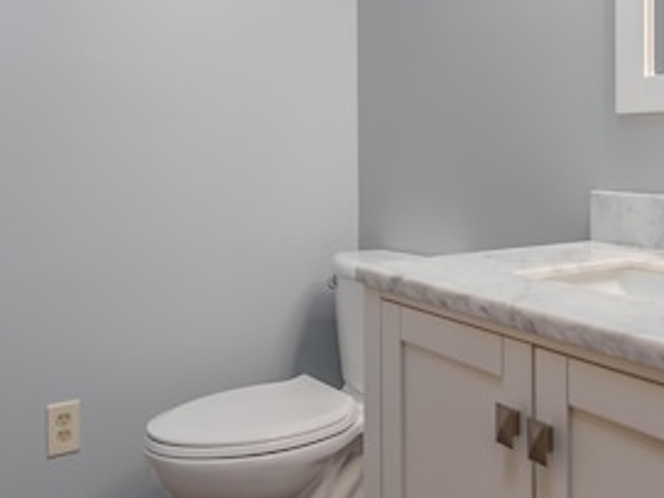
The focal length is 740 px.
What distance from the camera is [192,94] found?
1.90 metres

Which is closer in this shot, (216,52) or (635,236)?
(635,236)

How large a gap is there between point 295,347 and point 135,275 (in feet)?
1.65

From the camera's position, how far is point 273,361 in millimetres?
2128

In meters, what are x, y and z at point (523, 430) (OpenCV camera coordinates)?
(0.22, 0.20, 0.86)

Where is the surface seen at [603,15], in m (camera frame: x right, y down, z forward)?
(0.52, -0.44, 1.31)

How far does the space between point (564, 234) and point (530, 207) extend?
12cm

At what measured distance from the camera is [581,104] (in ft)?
4.54

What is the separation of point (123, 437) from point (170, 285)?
377mm

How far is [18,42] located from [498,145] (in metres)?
1.11

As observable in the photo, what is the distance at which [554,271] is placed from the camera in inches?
43.2

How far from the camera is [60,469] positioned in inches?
73.9

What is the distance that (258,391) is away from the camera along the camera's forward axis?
1.82 m

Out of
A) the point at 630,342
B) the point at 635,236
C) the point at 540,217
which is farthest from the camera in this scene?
the point at 540,217

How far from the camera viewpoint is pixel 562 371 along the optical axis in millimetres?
805

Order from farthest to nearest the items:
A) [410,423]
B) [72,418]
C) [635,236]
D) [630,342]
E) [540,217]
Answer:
[72,418]
[540,217]
[635,236]
[410,423]
[630,342]

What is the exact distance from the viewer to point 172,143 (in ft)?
6.22

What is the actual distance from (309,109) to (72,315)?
2.65 feet

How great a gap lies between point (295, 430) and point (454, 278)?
703 mm

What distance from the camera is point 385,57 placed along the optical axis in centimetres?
199

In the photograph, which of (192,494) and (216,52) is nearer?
(192,494)

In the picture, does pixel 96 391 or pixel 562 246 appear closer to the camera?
pixel 562 246

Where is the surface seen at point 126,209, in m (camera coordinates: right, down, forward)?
(-0.50, -0.11, 1.87)
